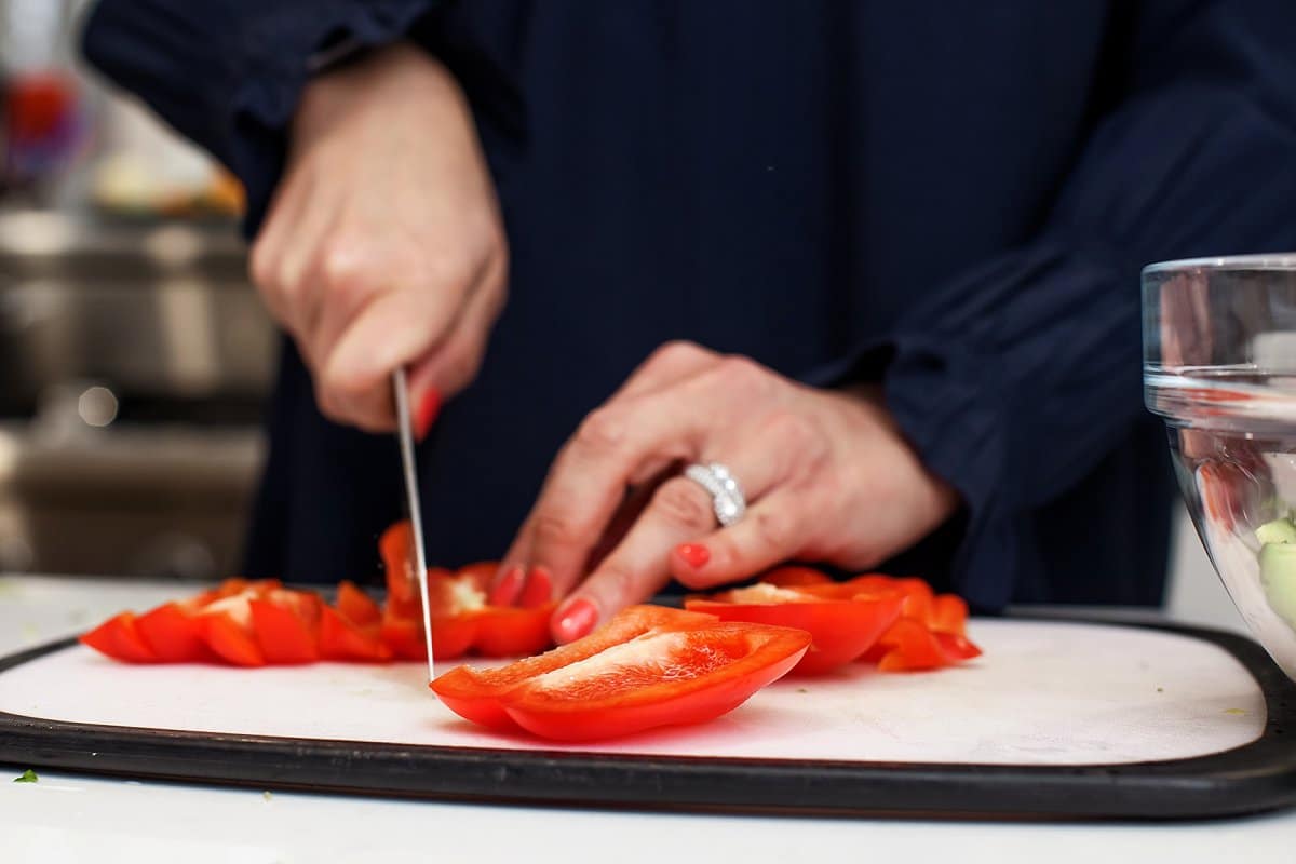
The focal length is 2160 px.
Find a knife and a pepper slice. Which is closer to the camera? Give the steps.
Knife: pixel (413, 505), depth ≈ 64.2 cm
Pepper slice: pixel (629, 679), depth ≈ 54.3 cm
Comparison: 54.3 < 64.2
Closer: pepper slice
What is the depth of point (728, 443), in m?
0.681
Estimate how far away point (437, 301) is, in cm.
72.5
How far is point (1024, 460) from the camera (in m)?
0.730
